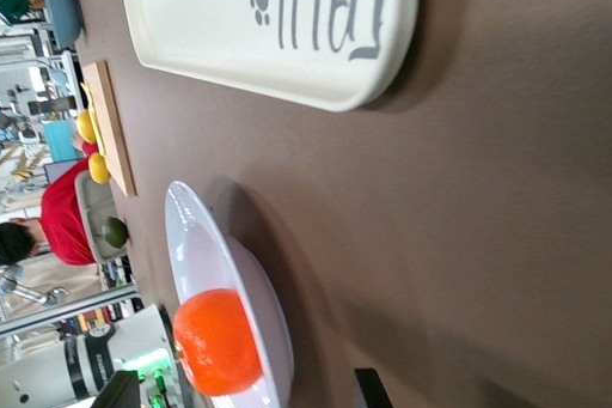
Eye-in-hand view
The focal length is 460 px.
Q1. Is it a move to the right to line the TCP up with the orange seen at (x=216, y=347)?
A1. no

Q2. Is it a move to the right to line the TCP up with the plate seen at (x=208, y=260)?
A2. no

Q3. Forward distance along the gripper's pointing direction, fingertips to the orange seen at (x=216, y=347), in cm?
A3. Close to 12 cm.

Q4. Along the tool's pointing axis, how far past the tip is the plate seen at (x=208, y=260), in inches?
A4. About 8 in.

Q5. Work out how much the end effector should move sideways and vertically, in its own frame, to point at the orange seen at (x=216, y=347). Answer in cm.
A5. Move the gripper 3 cm left and 4 cm down.

